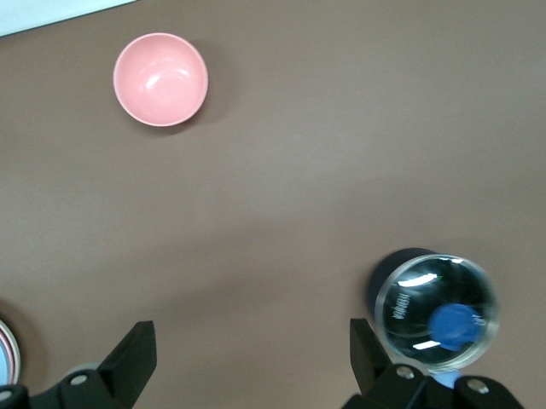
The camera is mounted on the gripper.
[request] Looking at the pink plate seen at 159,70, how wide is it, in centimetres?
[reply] 14.4 centimetres
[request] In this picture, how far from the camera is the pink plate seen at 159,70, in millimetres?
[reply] 527 millimetres
